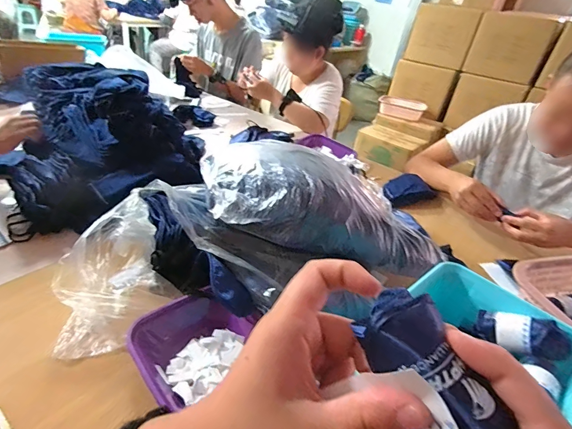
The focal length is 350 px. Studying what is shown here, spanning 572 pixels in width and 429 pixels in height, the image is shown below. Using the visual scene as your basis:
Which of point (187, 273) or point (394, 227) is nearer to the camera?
point (187, 273)

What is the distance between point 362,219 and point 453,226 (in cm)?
46.6

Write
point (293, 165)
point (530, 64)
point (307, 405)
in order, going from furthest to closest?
point (530, 64) > point (293, 165) > point (307, 405)

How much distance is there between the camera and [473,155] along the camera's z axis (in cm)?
114.8

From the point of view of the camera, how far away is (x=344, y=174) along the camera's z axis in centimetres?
65.0

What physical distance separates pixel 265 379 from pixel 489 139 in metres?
1.159

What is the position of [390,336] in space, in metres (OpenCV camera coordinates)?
(0.049, 0.058, 0.172)

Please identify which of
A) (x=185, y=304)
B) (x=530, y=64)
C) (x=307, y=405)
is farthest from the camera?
(x=530, y=64)

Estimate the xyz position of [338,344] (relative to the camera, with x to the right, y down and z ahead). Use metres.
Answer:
(0.034, 0.085, 0.233)

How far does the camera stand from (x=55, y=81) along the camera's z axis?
1.016 m

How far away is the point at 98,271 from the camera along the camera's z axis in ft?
1.889

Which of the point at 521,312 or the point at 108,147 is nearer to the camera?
the point at 521,312

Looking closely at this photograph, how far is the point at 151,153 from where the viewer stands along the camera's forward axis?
2.659 ft

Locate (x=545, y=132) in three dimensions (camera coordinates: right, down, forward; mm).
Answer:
(638, -202, 925)

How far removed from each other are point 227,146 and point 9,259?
0.718 m

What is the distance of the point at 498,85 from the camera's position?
2.492 metres

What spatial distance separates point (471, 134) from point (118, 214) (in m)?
1.051

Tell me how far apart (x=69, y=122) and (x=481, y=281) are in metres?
0.913

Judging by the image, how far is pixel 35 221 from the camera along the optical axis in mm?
672

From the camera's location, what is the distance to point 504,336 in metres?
0.452

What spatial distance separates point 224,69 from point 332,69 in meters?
0.609

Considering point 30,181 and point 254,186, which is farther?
point 30,181

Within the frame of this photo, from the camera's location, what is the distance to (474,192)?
89.1cm
